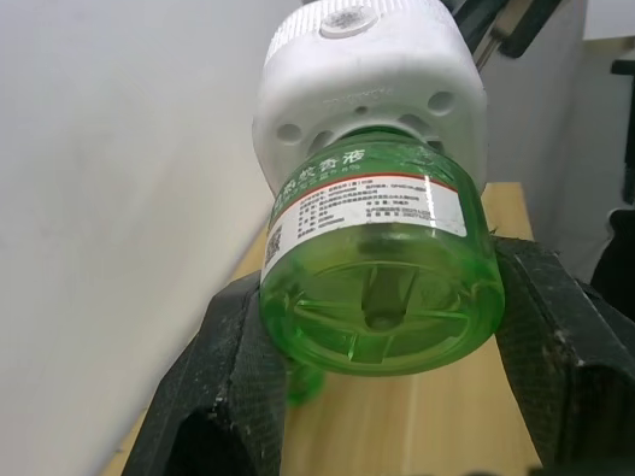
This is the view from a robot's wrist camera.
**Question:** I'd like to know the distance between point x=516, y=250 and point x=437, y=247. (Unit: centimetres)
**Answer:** 2.0 centimetres

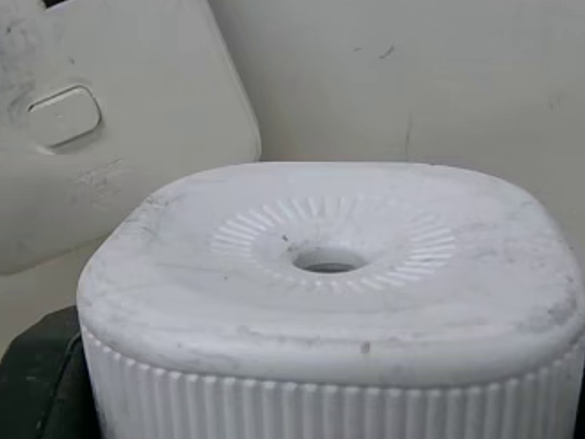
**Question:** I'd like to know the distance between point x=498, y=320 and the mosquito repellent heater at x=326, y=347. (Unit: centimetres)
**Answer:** 1.7 centimetres

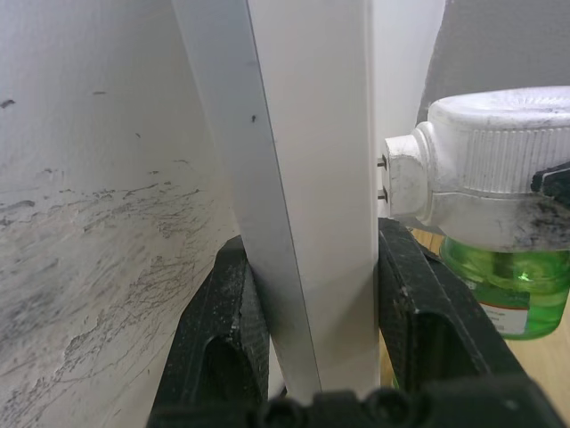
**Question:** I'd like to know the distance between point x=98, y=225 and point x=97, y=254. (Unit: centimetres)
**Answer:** 0.9 centimetres

